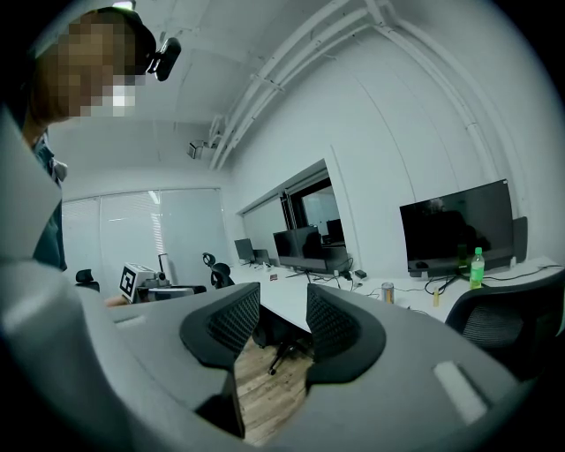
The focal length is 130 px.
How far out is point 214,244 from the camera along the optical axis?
240.0 cm

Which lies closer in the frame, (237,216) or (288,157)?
(288,157)

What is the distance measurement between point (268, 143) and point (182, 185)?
6.069 ft

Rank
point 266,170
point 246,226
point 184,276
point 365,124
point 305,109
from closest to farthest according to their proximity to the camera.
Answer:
point 365,124, point 305,109, point 266,170, point 184,276, point 246,226

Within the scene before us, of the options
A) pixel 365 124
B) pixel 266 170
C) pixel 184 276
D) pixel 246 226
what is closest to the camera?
pixel 365 124

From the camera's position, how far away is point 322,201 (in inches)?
57.49

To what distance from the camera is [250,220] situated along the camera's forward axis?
2.589 meters

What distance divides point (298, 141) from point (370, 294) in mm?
1488

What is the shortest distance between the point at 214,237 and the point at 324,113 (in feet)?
8.453

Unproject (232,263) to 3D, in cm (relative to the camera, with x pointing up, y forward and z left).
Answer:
(-83.6, 252.5, 99.5)

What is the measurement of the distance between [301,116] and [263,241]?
6.257 ft

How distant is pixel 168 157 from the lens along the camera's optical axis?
6.667 ft

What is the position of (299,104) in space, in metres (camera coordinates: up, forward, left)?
(1.326, 1.209, -0.199)

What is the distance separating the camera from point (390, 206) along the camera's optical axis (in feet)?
2.502

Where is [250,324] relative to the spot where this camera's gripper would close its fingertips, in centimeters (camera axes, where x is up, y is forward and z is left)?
(-2.4, -2.2, 1.7)

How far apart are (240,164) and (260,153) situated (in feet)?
2.413

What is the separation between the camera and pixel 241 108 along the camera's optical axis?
1.338 metres

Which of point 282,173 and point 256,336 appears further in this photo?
point 282,173

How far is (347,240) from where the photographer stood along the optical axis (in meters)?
1.022

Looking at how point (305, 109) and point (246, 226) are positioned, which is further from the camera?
point (246, 226)

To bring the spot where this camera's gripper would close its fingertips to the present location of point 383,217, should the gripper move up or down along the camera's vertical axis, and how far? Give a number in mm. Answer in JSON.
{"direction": "up", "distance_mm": 84}

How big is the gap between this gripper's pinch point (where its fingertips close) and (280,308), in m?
0.831

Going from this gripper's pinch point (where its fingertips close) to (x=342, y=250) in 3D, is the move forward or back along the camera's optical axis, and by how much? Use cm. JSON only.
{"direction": "forward", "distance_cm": 87.9}

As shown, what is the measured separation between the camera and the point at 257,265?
2073mm

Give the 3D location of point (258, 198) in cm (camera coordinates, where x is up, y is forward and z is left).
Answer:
(36.6, 200.3, 36.6)

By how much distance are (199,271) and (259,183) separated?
1.918 metres

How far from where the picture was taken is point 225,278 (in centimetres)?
87.4
